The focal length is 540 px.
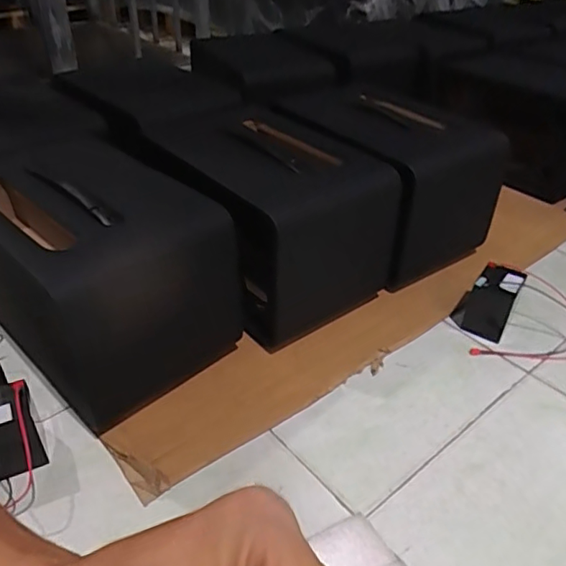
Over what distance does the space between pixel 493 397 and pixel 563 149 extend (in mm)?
764

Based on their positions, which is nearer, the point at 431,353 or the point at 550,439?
the point at 550,439

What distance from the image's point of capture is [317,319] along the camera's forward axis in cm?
93.6

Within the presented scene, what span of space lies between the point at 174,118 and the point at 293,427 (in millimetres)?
729

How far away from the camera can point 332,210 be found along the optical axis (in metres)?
0.805

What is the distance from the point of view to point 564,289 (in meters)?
1.029

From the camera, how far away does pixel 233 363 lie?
854mm

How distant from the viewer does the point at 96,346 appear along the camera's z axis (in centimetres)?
91.9

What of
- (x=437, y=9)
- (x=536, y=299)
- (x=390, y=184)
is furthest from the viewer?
(x=437, y=9)

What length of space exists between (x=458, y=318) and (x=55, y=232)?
0.687 m

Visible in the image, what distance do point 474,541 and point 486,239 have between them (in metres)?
0.639

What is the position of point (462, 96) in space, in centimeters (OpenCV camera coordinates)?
(55.9, -58.1, 167.1)

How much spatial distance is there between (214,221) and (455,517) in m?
0.493

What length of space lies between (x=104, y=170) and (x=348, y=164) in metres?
0.384

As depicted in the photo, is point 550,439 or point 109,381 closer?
point 550,439

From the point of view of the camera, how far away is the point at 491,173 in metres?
1.036

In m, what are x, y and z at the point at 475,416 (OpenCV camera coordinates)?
(0.287, 0.199, 0.798)

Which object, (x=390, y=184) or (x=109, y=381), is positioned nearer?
(x=390, y=184)

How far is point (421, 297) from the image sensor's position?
39.67 inches

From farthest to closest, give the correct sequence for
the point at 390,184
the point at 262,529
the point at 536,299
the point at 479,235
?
the point at 479,235 → the point at 536,299 → the point at 390,184 → the point at 262,529

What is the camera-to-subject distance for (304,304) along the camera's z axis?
90.5 cm

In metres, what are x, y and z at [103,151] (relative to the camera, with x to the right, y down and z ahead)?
(-0.289, -0.211, 0.861)

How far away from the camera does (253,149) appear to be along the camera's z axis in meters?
0.972
